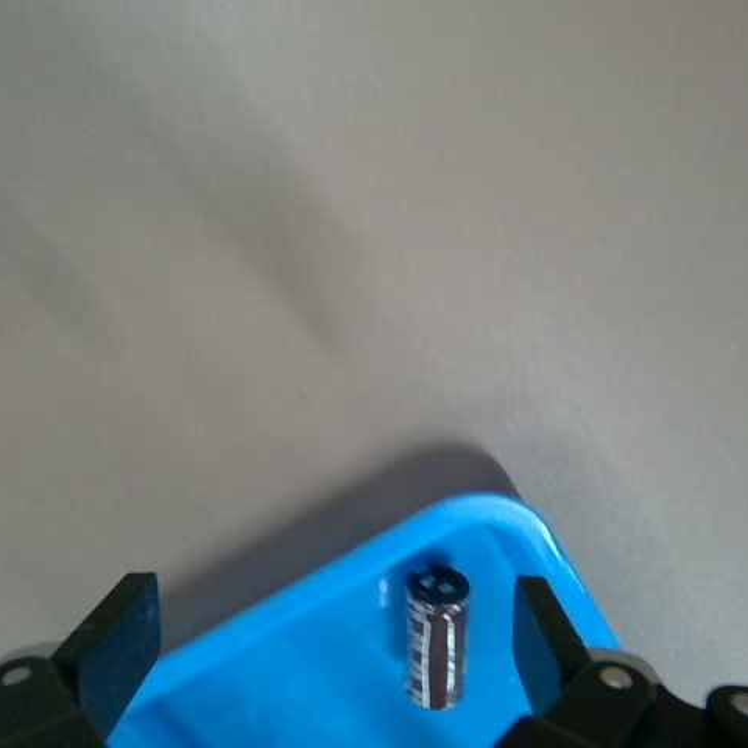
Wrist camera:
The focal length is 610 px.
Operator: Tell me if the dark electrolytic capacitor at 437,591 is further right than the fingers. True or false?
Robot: true
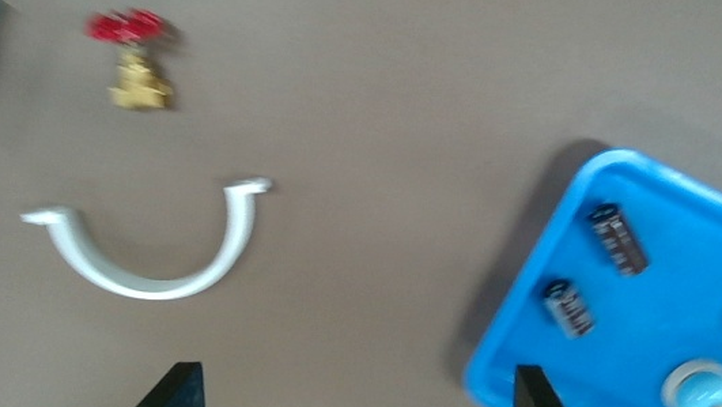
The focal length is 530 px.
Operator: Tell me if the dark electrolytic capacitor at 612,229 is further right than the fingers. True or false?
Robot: true
